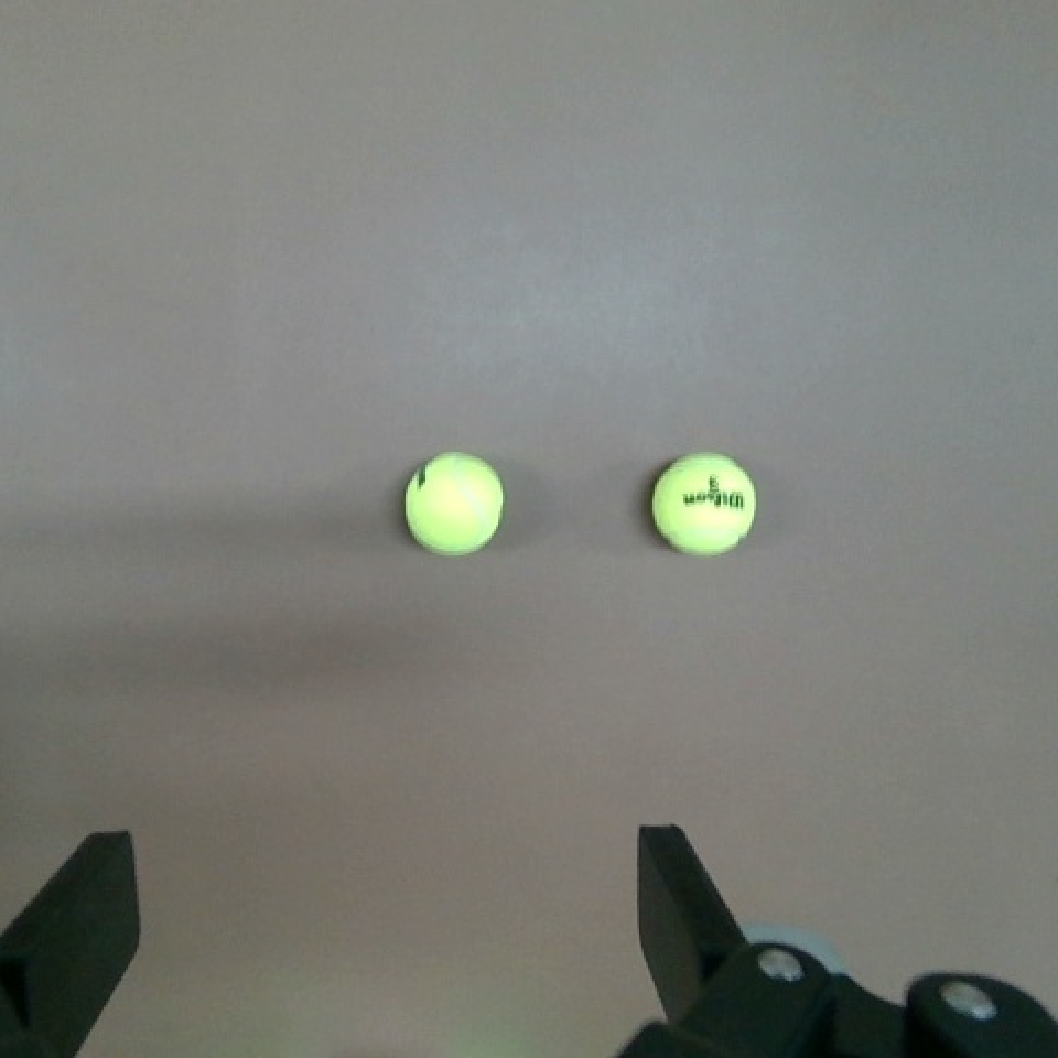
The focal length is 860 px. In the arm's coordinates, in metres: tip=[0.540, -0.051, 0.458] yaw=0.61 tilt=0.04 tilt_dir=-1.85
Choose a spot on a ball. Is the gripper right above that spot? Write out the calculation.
Ball: at (455, 490)
Where the gripper would land: (438, 537)
Offset right in the image ≈ 0.011 m
Offset up in the image ≈ 0.031 m
Image right, in the arm's axes = (cos(yaw), sin(yaw)) = (cos(0.61), sin(0.61)) = (0.820, 0.573)
Image up, in the arm's axes = (-sin(yaw), cos(yaw)) = (-0.573, 0.820)
Move = offset right × image right + offset up × image up = 0.011 × (0.820, 0.573) + 0.031 × (-0.573, 0.820) = (-0.009, 0.032) m
Goal = tip + move = (0.540, -0.051) + (-0.009, 0.032) = (0.531, -0.019) m
Distance to move = √((-0.009)² + 0.032²) = 0.033 m
Lined up (within 0.02 m)? 0.033 ≥ 0.02, so no
